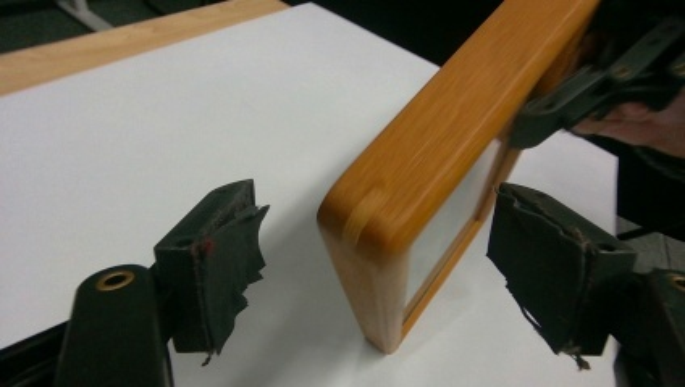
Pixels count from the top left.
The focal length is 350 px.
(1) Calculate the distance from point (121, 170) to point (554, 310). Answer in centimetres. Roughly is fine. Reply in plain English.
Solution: A string stretched from point (121, 170) to point (554, 310) would measure 29 cm.
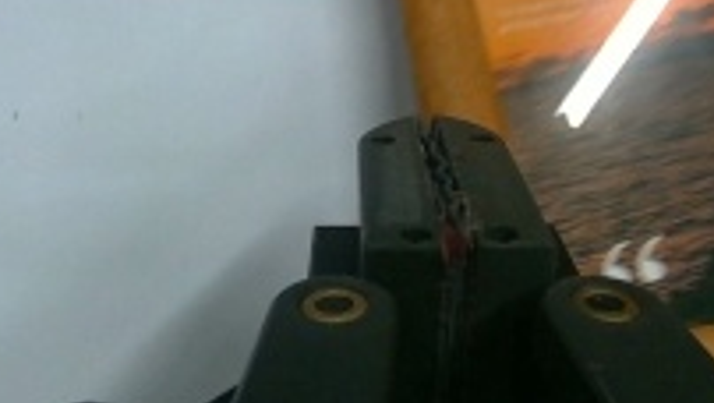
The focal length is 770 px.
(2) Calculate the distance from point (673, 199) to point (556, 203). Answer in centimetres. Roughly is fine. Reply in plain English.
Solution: A string stretched from point (673, 199) to point (556, 203) would measure 2 cm.
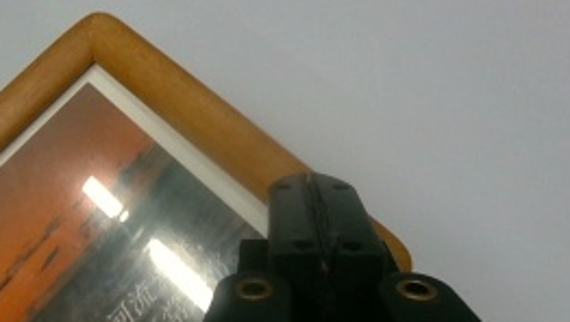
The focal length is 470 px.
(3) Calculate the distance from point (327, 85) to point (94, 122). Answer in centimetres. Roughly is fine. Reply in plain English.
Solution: A string stretched from point (327, 85) to point (94, 122) would measure 11 cm.
